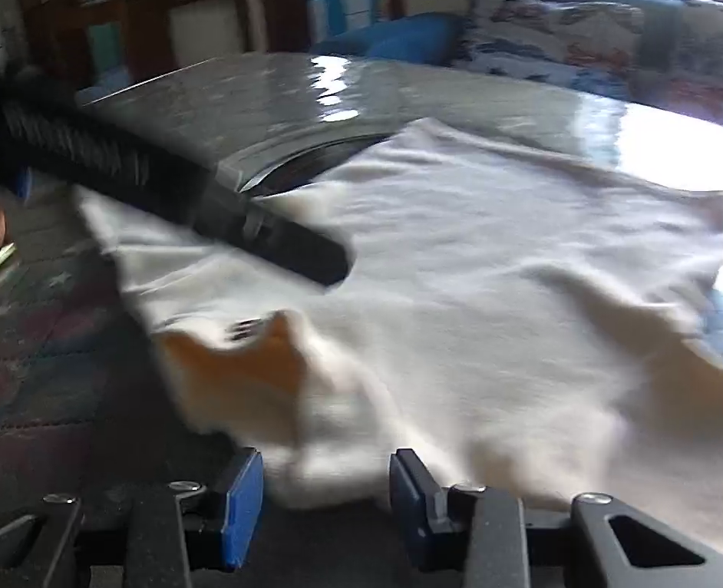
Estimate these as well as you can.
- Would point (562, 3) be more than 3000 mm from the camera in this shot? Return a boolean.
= false
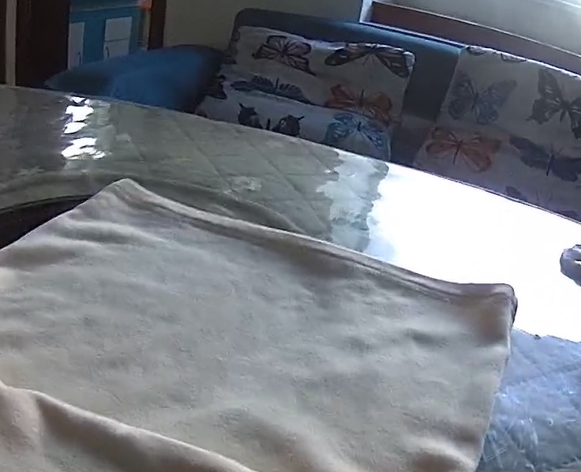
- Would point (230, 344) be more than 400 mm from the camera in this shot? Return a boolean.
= false
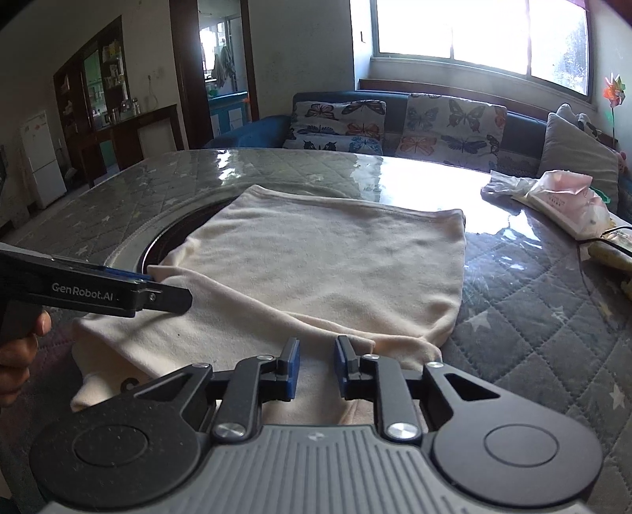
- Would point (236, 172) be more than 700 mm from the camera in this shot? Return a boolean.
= false
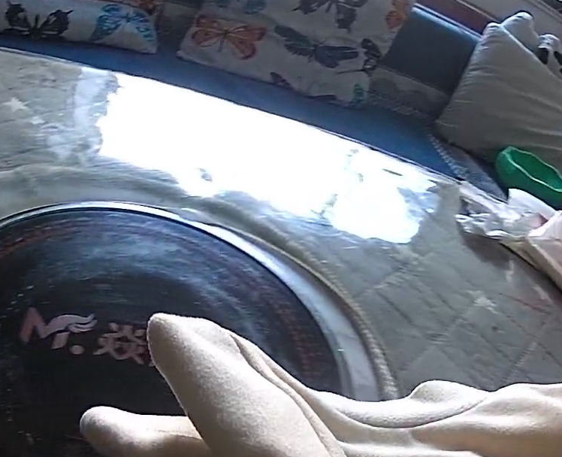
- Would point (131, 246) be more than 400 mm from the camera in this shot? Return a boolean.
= false
